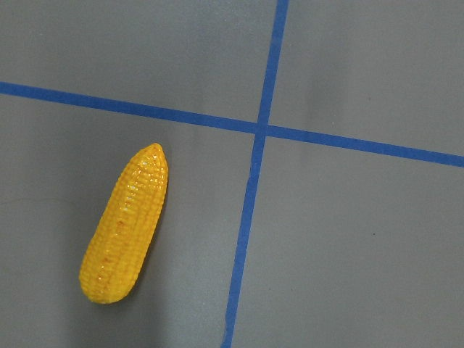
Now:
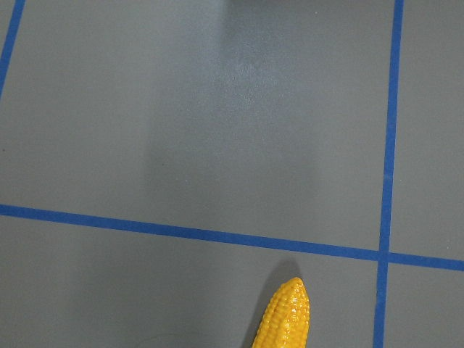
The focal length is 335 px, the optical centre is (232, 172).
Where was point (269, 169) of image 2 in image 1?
[138, 25]
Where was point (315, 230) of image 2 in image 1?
[188, 98]
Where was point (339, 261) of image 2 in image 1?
[213, 132]
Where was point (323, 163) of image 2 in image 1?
[202, 21]
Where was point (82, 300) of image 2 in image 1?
out of view
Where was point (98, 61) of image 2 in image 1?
out of view
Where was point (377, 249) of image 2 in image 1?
[255, 121]
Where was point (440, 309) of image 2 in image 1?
[316, 185]
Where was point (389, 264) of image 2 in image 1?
[267, 137]
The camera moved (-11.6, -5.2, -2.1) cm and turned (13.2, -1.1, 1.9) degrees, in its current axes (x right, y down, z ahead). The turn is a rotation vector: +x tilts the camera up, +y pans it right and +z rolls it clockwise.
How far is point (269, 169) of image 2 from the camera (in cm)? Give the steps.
Match in image 1: (138, 25)
Lens distortion: small
With the camera's turn undone = (138, 25) rotated by (-13.2, 1.1, -1.9) degrees = (148, 113)
Shift in x = 148 − 269 = -121 px
Pixels from centre = 148 − 232 = -84 px
Depth = (focal length × move right − pixels from centre × move ahead) ÷ shift = (335 × (-11.6) − (-84) × (-2.1)) ÷ (-121) = (-3886 − 176.4) ÷ (-121) = -4062.4 ÷ (-121) = 33.6 cm
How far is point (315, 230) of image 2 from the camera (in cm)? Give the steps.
Match in image 1: (188, 98)
Lens distortion: small
With the camera's turn undone = (188, 98) rotated by (-13.2, 1.1, -1.9) degrees = (194, 178)
Shift in x = 194 − 315 = -121 px
Pixels from centre = 194 − 232 = -38 px
Depth = (focal length × move right − pixels from centre × move ahead) ÷ shift = (335 × (-11.6) − (-38) × (-2.1)) ÷ (-121) = (-3886 − 79.8) ÷ (-121) = -3965.8 ÷ (-121) = 32.8 cm
